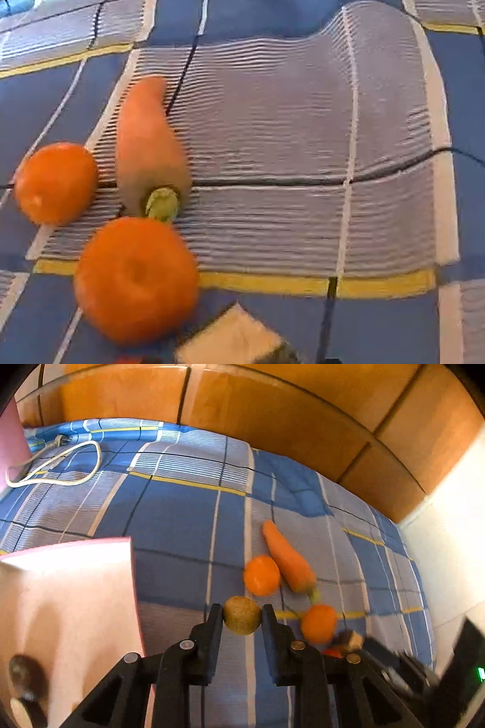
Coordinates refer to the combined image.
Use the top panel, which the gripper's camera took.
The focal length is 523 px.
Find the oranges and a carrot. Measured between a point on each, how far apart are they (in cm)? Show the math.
Oranges: at (57, 184), depth ≈ 20.9 cm
Carrot: at (150, 144), depth ≈ 20.2 cm
Offset across the image ≈ 4.4 cm
Depth offset = 20.9 - 20.2 = 0.7 cm
Straight-line distance = √(offset across the image² + depth offset²) = √(4.4² + 0.7²) = 4.5 cm
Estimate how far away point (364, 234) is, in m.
0.177
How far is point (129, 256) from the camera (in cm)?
15.9
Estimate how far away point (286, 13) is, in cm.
28.0
